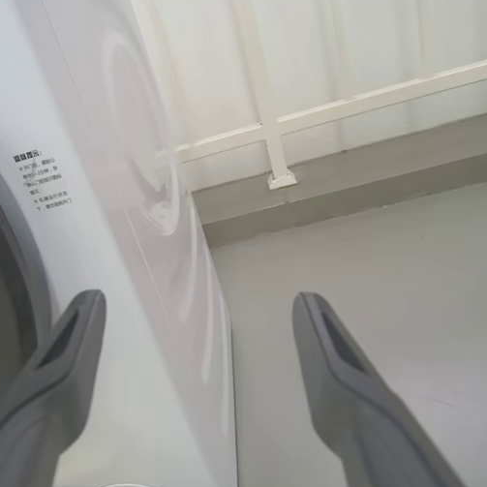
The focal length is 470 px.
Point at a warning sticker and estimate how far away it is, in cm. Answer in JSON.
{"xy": [37, 164], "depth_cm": 35.7}
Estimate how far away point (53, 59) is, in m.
0.346
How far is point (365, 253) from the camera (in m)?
1.033
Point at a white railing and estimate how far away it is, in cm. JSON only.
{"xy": [304, 120], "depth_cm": 122.5}
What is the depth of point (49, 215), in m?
0.377
